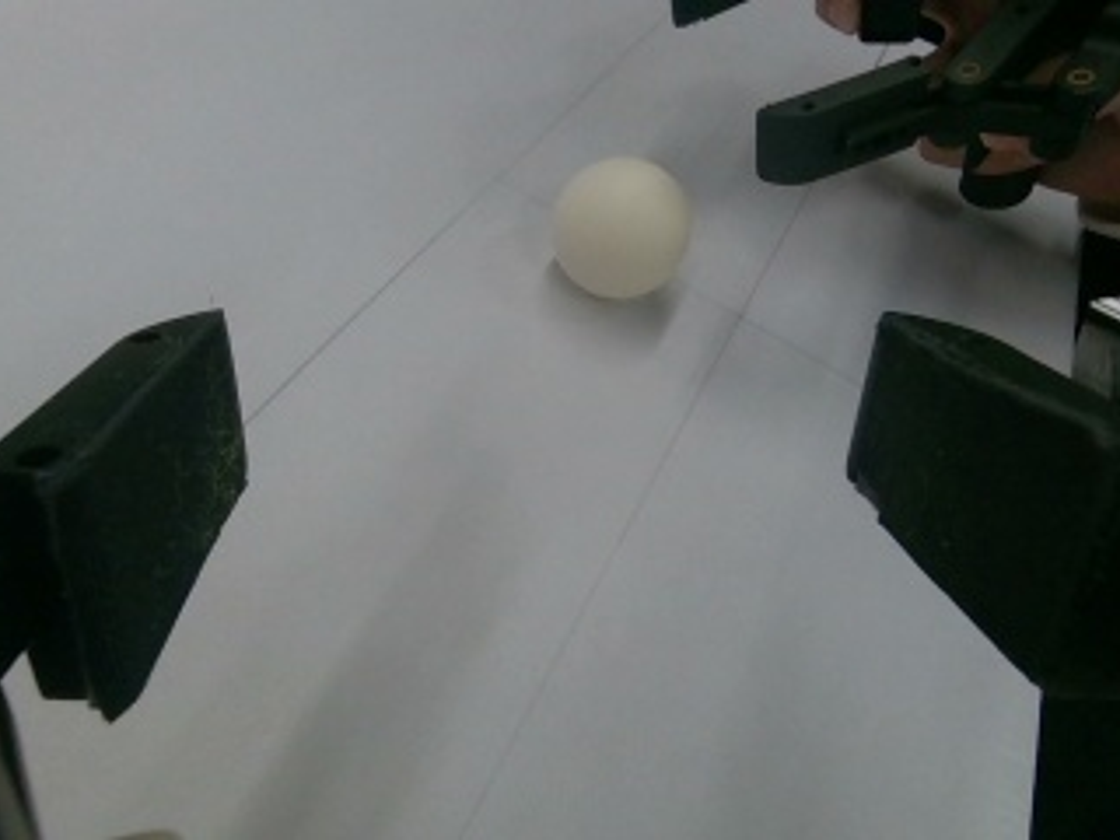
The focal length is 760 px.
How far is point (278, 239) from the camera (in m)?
0.22
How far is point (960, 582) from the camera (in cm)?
8.2
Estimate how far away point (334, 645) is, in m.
0.16
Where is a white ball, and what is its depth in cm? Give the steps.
Location: (621, 218)
Edges: (621, 159), (621, 299)
Apparent span = 299 − 159 = 140 px
True span ≈ 3.9 cm
Depth = focal length × true span ÷ apparent span = 760 × 3.9 ÷ 140 = 21.2 cm
